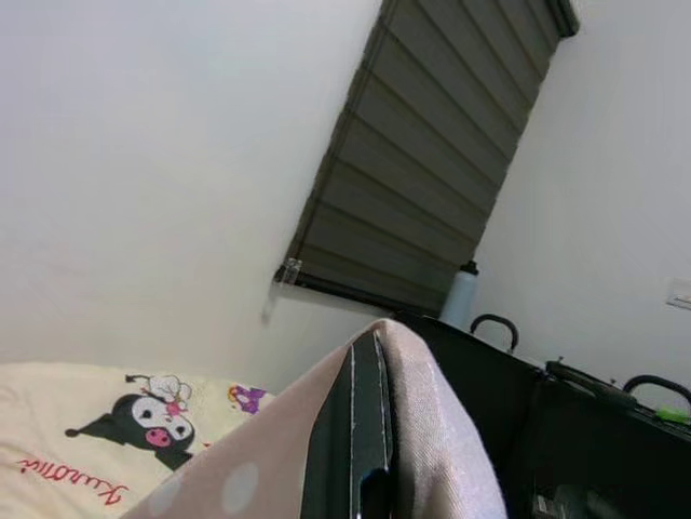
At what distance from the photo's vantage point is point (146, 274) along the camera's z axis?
869mm

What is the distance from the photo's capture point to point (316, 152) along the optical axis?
3.537ft

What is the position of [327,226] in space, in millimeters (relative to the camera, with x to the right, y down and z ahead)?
(-54, -83, 1159)

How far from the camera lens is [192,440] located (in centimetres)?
88.2

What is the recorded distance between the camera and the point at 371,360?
0.102m

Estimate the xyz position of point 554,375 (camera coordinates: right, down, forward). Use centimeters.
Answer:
(50.6, 28.9, 108.1)

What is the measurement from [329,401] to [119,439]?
86.4 centimetres

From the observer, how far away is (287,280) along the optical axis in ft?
3.588

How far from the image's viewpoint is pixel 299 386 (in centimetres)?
12.2

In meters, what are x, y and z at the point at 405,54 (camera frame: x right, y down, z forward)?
(0.154, -0.548, 1.187)

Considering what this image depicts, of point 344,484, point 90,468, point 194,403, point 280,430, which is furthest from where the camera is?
point 194,403

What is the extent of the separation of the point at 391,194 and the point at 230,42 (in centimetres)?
60.7

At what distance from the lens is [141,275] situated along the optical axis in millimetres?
865

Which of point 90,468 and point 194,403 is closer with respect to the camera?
point 90,468

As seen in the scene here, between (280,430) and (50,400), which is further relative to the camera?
(50,400)

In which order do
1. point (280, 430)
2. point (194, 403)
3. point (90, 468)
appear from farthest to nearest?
point (194, 403) → point (90, 468) → point (280, 430)

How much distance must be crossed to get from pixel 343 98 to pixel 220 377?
734 millimetres

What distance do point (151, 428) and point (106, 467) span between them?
0.132m

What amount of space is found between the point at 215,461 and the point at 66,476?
72.5 centimetres

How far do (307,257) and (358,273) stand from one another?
0.207 metres

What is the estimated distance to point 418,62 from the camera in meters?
1.223

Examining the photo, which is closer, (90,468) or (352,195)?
(90,468)

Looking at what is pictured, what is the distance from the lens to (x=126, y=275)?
84.9 cm
